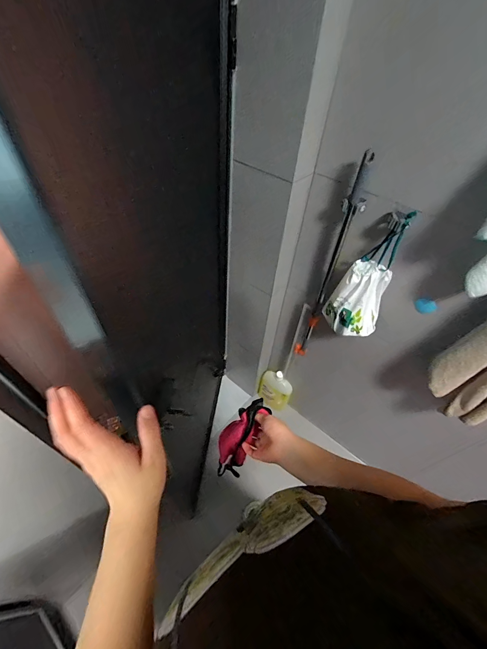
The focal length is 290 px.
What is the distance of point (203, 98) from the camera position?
2.320 feet

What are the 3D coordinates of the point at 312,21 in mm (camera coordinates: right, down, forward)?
(131, -572, 536)

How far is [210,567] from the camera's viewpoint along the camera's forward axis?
0.248m

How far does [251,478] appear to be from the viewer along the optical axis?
1.225 meters

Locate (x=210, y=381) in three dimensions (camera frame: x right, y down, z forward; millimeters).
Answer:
(-178, 311, 1567)

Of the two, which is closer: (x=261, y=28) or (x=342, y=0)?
(x=342, y=0)

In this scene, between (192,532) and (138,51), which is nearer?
(138,51)

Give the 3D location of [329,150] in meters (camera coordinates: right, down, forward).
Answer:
(0.217, -0.442, 0.725)

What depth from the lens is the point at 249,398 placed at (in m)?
1.625

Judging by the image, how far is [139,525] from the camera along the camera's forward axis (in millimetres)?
295

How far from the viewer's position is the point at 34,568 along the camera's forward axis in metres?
1.058

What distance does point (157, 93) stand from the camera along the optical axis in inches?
28.26

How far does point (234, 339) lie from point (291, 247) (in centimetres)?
60.3

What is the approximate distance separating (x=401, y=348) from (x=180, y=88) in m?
1.032

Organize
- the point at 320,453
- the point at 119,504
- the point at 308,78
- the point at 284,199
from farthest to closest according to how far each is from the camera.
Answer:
the point at 284,199 > the point at 308,78 > the point at 320,453 > the point at 119,504

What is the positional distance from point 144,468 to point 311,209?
31.45 inches

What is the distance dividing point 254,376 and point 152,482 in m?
1.256

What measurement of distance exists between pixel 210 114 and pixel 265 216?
0.967 ft

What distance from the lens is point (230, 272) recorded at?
1.115 metres

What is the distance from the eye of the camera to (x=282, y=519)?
0.264m

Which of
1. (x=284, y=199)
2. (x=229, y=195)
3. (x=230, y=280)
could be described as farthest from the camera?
(x=230, y=280)

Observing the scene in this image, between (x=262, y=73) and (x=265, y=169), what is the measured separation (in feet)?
0.660

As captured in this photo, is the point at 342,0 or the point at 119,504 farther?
the point at 342,0
